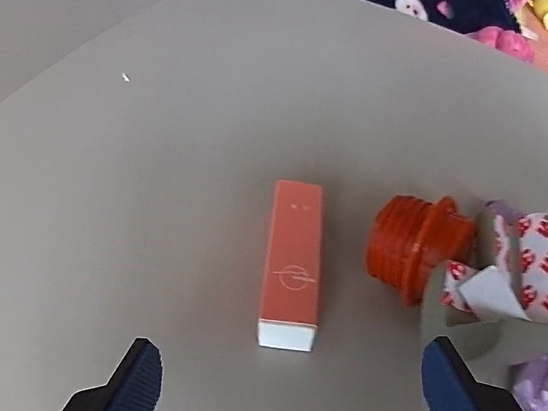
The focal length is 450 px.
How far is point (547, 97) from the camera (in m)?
0.301
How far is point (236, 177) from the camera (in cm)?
21.3
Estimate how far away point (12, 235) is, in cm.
17.9
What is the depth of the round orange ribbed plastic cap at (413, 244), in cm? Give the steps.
True span ≈ 4.2 cm
Opposite edges: (379, 280), (455, 201)
Span in pixels = √((455 − 379)² + (280 − 201)²) = 110 px
Depth = focal length × true span ÷ span in pixels = 450 × 4.2 ÷ 110 = 17.2 cm
